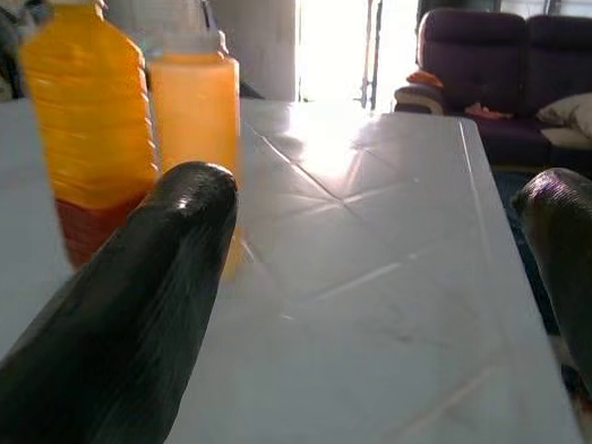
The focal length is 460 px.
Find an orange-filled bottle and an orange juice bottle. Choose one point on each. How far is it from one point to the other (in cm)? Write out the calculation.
Orange-filled bottle: at (80, 65), depth ≈ 25.5 cm
Orange juice bottle: at (194, 78), depth ≈ 26.7 cm
Offset across the image ≈ 6.0 cm
Depth offset = 26.7 - 25.5 = 1.2 cm
Distance = sqrt(offset across the image^2 + depth offset^2) = sqrt(6.0^2 + 1.2^2) = 6.1 cm
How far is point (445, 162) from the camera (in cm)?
59.6
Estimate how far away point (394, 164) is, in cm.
57.4
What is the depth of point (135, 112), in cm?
28.4
